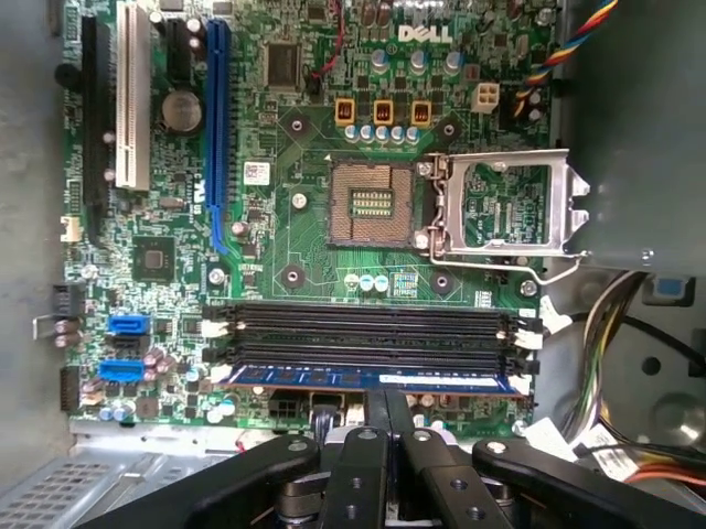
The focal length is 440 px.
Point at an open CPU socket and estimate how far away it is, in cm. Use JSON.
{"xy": [373, 204], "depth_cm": 21.8}
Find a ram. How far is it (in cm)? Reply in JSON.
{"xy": [287, 376], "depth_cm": 20.7}
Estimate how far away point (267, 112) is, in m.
0.218
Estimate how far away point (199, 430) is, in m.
0.241
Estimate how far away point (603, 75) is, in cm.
18.1
